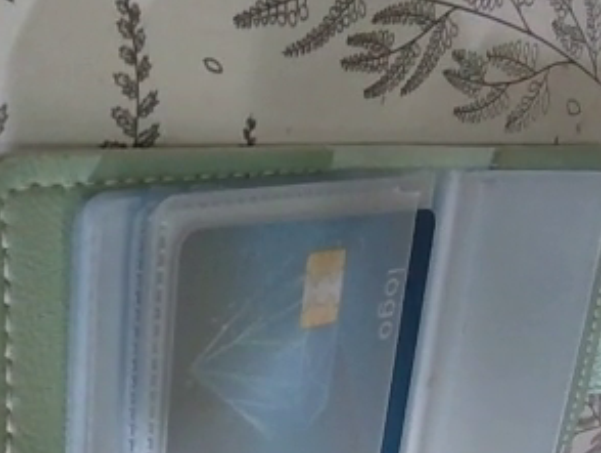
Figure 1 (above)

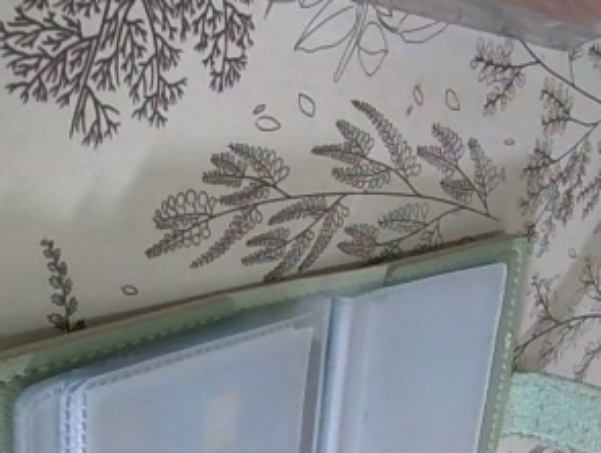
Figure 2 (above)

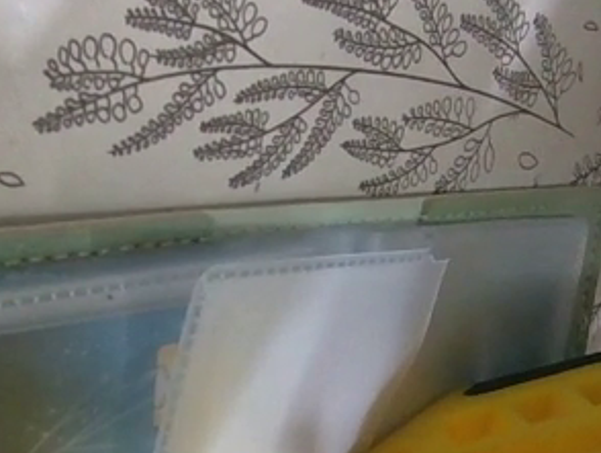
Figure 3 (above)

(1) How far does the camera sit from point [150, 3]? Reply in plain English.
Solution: The image puts point [150, 3] at a depth of 0.095 metres.
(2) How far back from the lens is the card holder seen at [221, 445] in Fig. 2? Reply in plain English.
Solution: The distance between the lens and the card holder seen at [221, 445] in Fig. 2 is 0.137 metres.
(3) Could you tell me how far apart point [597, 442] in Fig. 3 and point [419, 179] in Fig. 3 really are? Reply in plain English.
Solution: Measured in 3D, the distance from point [597, 442] in Fig. 3 to point [419, 179] in Fig. 3 is 0.050 metres.
